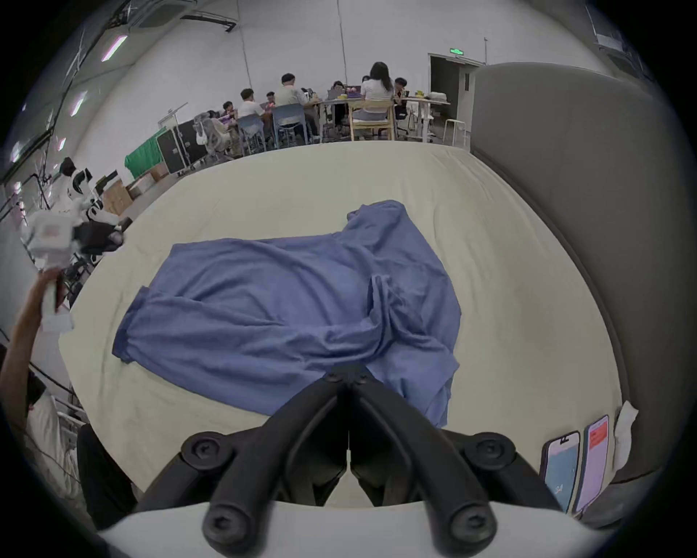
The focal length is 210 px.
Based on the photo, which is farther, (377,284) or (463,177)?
(463,177)

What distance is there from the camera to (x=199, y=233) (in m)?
0.486

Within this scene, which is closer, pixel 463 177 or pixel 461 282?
pixel 461 282

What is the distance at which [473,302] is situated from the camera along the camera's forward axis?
27.9 centimetres

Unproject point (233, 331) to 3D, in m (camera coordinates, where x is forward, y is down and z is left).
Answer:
(0.272, 0.077, 0.170)

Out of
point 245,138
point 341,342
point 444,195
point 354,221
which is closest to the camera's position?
point 341,342

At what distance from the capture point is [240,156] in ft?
10.470

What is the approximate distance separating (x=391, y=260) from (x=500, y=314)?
0.199 m

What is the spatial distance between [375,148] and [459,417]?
1011mm

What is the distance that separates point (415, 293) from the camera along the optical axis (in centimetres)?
28.3

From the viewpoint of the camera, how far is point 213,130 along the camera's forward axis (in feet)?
7.796

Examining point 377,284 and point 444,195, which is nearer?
point 377,284

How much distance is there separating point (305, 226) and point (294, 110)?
277.9cm

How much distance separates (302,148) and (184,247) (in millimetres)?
850

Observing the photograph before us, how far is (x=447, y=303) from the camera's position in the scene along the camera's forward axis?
27.9cm

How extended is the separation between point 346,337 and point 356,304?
0.057 metres

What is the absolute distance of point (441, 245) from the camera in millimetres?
365

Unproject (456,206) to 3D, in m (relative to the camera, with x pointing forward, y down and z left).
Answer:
(0.457, -0.185, -0.272)

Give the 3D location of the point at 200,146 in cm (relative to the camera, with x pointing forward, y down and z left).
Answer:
(363.2, -336.6, 373.9)

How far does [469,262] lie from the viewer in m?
0.331

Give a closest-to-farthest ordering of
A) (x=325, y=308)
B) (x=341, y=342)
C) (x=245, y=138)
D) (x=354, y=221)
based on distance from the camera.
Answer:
(x=341, y=342) < (x=325, y=308) < (x=354, y=221) < (x=245, y=138)

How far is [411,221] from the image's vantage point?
0.412m

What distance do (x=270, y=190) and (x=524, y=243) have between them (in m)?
0.721
